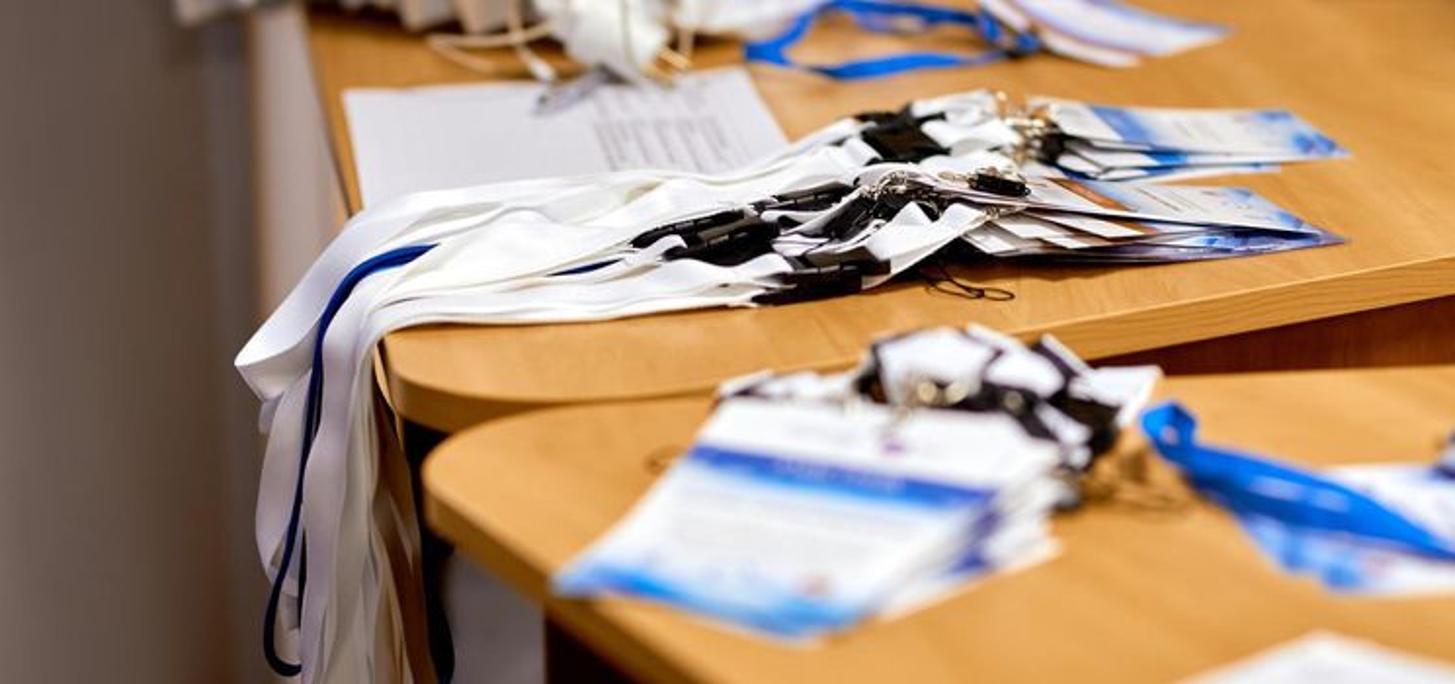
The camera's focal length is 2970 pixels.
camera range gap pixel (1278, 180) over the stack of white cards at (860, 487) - 0.4 m
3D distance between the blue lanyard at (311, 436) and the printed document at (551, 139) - 0.3 m
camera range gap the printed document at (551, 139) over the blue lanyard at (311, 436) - 0.3 m
